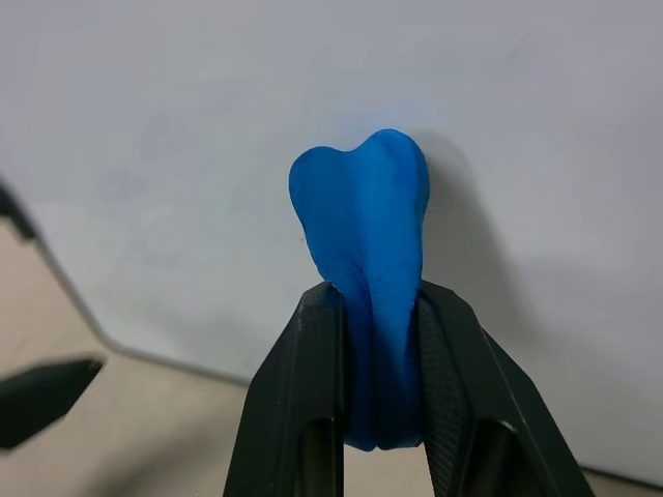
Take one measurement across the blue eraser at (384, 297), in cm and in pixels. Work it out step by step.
Real size ≈ 6.2 cm
Endpoints: (351, 151), (418, 443)
Size in the image = √((418 - 351)² + (443 - 151)²) = 300 px
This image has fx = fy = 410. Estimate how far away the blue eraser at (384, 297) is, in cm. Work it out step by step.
Distance = focal length · real size / size in the image = 410 · 6.2 / 300 = 8.5 cm
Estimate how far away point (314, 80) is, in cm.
10.0
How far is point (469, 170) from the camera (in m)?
0.100
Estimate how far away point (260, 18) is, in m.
0.094
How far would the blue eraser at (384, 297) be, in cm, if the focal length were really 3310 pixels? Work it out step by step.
Distance = focal length · real size / size in the image = 3310 · 6.2 / 300 = 68.4 cm
